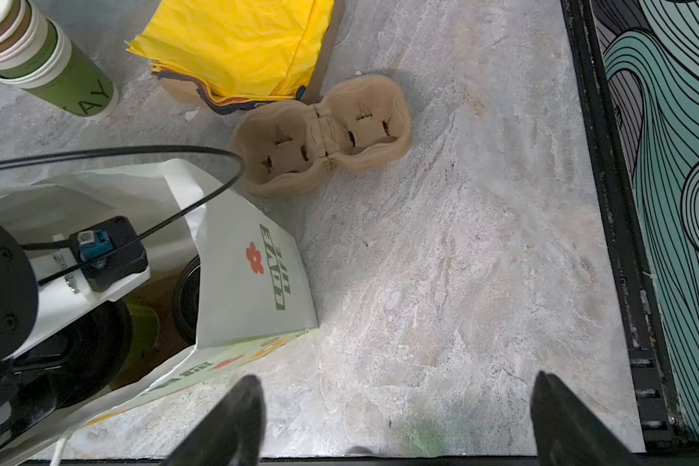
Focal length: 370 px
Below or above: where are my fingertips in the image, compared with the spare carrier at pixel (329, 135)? below
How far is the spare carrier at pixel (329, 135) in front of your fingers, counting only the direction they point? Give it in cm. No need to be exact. ~36 centimeters
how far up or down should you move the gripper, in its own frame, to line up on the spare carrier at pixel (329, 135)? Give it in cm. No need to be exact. down: 6 centimeters
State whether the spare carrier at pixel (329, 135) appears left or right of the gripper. left
